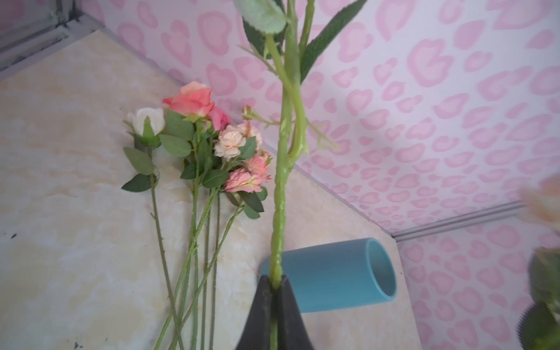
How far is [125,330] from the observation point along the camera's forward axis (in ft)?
0.78

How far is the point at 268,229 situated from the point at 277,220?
14.16 inches

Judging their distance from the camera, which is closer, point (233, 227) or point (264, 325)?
point (264, 325)

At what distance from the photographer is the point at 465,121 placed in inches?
18.11

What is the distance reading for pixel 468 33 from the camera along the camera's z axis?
0.35 metres

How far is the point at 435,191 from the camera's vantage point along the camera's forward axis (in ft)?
2.10

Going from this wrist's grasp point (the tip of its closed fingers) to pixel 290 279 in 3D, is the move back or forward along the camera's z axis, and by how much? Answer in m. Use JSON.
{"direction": "forward", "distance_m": 0.210}

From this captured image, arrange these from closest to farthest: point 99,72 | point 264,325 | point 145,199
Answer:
point 264,325 < point 145,199 < point 99,72

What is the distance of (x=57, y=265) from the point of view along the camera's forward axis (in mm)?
226

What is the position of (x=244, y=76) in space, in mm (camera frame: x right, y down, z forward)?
(-64, -210, 446)

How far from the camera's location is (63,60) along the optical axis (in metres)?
0.32

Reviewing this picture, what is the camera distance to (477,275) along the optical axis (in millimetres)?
640

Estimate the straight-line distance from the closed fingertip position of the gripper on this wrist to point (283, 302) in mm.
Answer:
22

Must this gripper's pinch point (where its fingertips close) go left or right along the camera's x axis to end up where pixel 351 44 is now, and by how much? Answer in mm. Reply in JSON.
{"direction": "right", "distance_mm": 153}

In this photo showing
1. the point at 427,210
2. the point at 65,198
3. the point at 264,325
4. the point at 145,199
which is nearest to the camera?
the point at 264,325

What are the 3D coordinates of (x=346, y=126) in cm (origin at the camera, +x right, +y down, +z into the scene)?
(19.2, -11.8, 50.8)

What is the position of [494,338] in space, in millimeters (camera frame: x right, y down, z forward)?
(639, 438, 563)

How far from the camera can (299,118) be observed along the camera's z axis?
0.09 m

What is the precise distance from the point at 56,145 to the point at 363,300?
0.45 m

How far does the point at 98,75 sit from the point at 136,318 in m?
0.37

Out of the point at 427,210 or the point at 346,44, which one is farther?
the point at 427,210

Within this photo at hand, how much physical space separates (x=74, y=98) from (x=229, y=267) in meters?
0.35

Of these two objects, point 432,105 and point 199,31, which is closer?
point 199,31

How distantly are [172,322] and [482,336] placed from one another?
0.86 meters

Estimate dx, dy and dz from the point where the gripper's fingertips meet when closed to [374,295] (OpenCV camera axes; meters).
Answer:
(0.121, 0.082, 0.136)

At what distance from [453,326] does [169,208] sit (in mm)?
913

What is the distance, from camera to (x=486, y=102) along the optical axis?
425 mm
